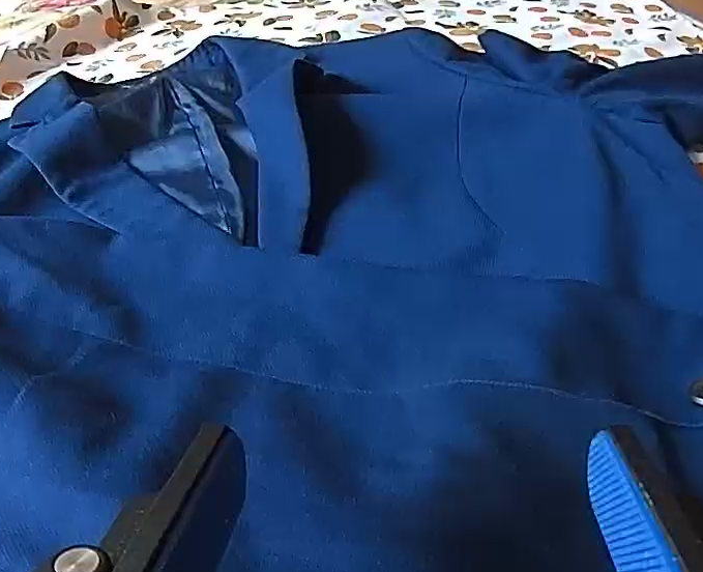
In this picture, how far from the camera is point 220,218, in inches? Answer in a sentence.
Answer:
The estimated depth of point 220,218 from the camera is 11.6 inches.
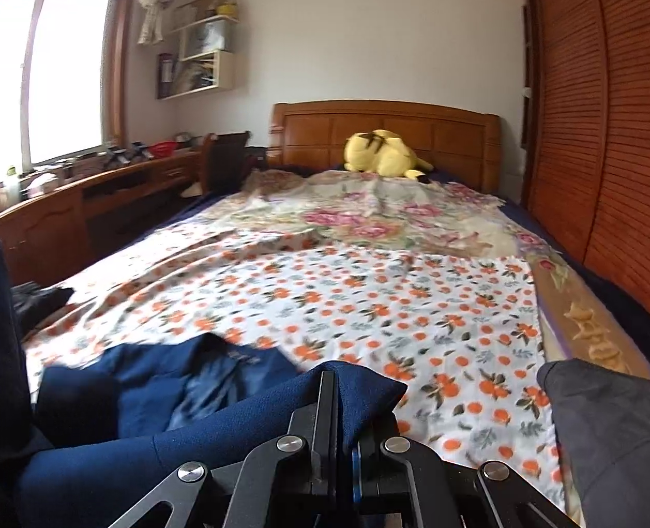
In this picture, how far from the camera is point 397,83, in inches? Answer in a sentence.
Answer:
The estimated depth of point 397,83 from the camera is 70.4 inches.
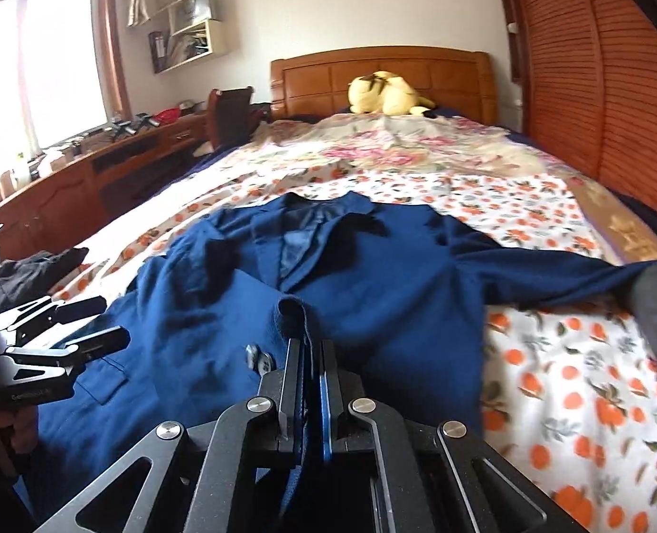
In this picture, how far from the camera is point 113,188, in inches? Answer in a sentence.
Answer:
The estimated depth of point 113,188 from the camera is 44.2 inches.
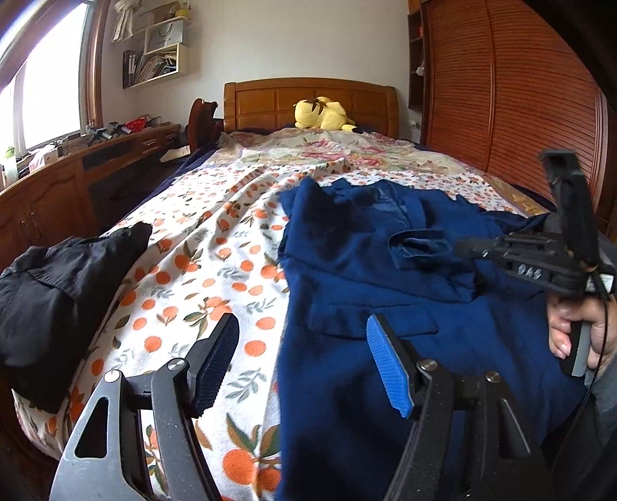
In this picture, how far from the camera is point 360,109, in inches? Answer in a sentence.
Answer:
The estimated depth of point 360,109 from the camera is 63.6 inches.
